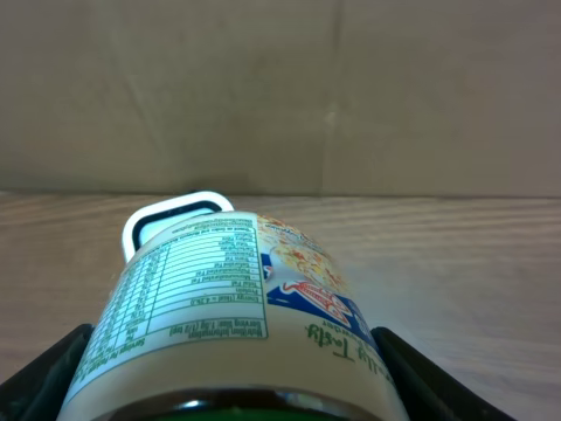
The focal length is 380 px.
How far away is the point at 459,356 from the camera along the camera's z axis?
1.025 ft

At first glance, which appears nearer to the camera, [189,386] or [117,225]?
[189,386]

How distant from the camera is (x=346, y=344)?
6.5 cm

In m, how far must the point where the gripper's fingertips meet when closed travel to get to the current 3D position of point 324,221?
0.283

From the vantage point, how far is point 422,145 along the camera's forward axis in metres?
0.313

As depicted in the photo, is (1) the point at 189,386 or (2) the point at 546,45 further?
(2) the point at 546,45

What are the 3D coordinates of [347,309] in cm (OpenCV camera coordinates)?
(1.3, 1.9, 7.5)

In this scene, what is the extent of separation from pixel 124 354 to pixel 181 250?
0.026 m

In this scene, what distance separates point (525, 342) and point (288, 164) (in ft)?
0.778

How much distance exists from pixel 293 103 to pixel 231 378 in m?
0.243

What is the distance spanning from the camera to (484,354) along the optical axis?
1.026ft

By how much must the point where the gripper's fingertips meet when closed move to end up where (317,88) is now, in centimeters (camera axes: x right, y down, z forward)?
(3.4, -11.7, 16.6)

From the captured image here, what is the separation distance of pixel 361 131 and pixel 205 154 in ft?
0.444

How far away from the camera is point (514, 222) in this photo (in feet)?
1.197

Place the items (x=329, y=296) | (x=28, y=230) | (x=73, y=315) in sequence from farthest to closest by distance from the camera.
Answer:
(x=28, y=230)
(x=73, y=315)
(x=329, y=296)

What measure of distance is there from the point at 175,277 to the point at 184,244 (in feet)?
0.038

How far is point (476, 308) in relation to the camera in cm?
33.0

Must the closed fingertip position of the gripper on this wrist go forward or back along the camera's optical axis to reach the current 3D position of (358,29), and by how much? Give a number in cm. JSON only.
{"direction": "forward", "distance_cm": 12.6}

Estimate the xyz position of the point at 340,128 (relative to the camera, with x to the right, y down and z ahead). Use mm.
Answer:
(45, -63, 296)

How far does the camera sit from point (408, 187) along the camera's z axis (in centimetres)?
36.8

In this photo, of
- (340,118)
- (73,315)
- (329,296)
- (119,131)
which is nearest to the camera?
(329,296)

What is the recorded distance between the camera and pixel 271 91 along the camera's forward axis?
0.264m

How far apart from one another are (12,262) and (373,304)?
0.355m

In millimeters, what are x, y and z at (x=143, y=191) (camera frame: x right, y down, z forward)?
(-146, -21, 392)

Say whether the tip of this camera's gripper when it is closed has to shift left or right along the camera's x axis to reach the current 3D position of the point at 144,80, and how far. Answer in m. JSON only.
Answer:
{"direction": "left", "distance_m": 0.086}

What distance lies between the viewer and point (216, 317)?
0.062m

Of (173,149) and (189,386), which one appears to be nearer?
(189,386)
